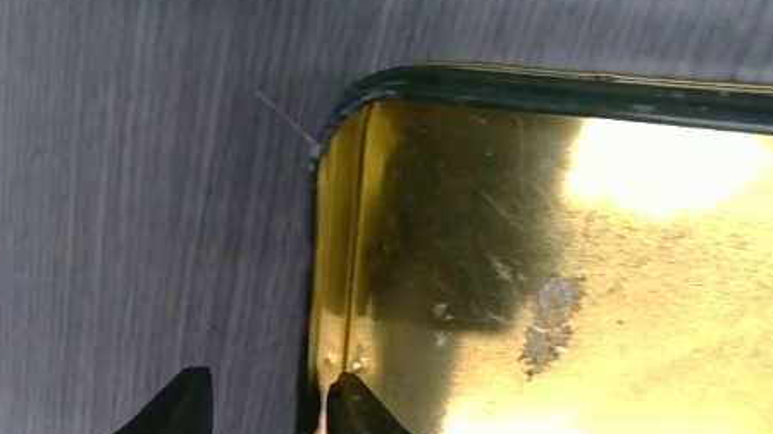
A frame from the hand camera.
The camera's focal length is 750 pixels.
### how far is the golden tray at (x=593, y=83) in front of gripper along the direction its pointing
No need to be exact. Say it as you would aloud.
four centimetres

### In this wrist-cam shot, is the golden tray at (x=593, y=83) on the left or the right side of the fingers?
right

